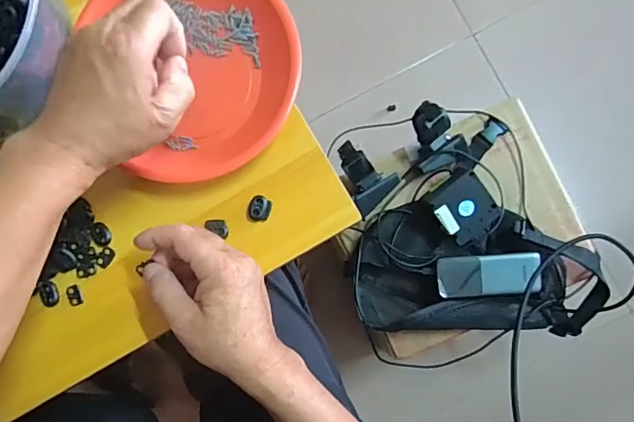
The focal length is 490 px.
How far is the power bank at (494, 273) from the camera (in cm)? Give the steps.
Edges: (436, 278), (536, 271)
Actual size ≈ 12.8 cm
Apparent size = √((536 − 436)² + (278 − 271)²) = 100 px
Distance = focal length × actual size / apparent size = 490 × 12.8 / 100 = 62.7 cm
